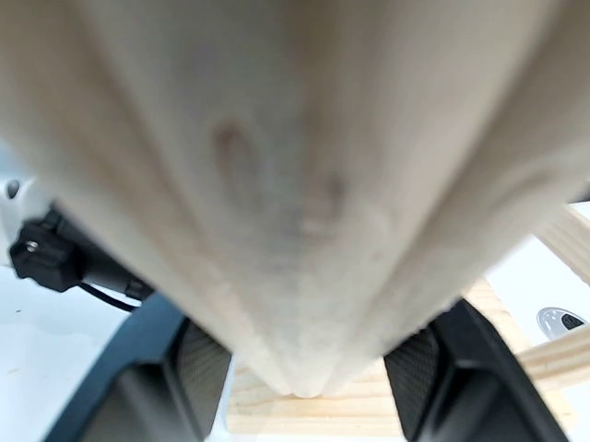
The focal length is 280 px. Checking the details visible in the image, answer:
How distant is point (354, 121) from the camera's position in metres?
0.039

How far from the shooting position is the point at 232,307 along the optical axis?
2.38 inches

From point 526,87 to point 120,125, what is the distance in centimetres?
5.5

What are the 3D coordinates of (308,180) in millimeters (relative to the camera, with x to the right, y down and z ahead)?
(1, -8, 42)

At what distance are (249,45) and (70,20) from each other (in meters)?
0.026

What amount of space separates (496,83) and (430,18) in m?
0.012

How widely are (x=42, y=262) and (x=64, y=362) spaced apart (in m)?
0.121

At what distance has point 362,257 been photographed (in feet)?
0.166

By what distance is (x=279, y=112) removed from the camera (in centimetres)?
3.6

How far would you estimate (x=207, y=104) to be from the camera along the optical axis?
1.41 inches

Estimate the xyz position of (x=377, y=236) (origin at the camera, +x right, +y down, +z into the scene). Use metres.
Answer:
(0.013, 0.001, 0.048)

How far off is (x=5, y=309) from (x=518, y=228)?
0.347 meters

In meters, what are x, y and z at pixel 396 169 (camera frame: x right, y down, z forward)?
(0.014, -0.009, 0.042)

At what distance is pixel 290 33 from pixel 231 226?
29 millimetres

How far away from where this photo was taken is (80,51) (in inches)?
1.49

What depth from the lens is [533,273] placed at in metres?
0.307

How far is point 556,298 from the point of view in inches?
11.04

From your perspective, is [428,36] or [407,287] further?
[407,287]

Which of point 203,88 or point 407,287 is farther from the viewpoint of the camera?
point 407,287

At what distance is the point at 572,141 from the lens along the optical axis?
0.039 m
